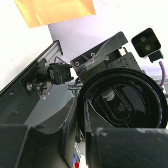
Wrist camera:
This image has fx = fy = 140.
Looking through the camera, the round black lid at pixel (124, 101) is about 14.6 centimeters away.
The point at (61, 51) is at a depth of 83.8 centimeters.
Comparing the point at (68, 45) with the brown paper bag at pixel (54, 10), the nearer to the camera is the brown paper bag at pixel (54, 10).
